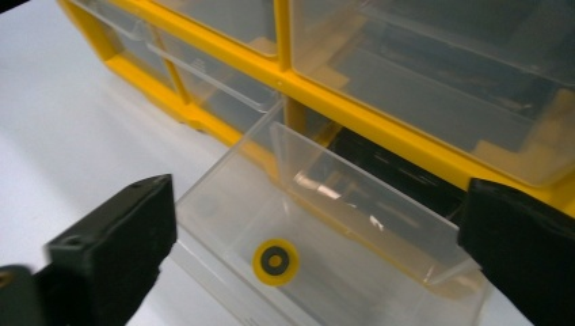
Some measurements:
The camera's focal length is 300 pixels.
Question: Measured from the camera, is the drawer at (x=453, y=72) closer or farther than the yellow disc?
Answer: closer

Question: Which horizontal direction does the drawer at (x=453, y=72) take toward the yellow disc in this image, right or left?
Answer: left

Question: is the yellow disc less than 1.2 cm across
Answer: Nope

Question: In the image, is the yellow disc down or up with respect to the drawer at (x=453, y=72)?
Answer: down

